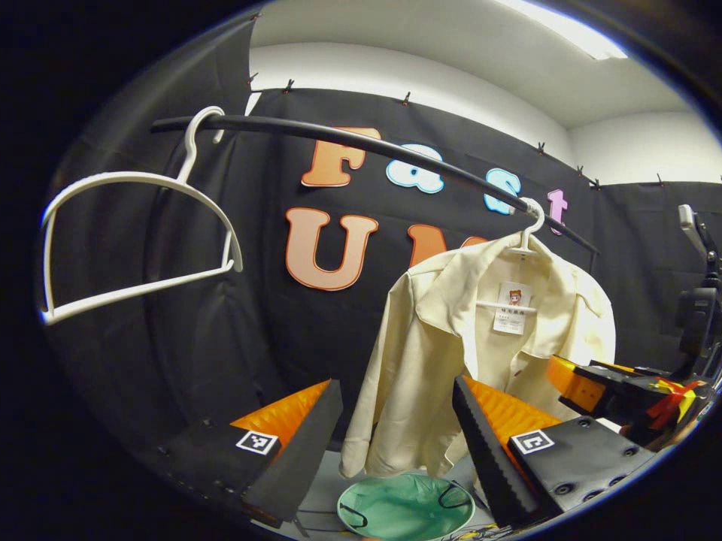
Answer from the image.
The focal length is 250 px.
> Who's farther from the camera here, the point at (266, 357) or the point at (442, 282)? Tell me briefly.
That's the point at (266, 357).
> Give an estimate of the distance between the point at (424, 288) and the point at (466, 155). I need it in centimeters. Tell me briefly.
Estimated: 85.0 centimetres.
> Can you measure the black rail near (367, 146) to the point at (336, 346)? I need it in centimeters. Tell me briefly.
Just about 80.0 centimetres.
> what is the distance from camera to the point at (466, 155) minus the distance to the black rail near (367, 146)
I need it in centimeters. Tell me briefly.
61.8 centimetres behind.
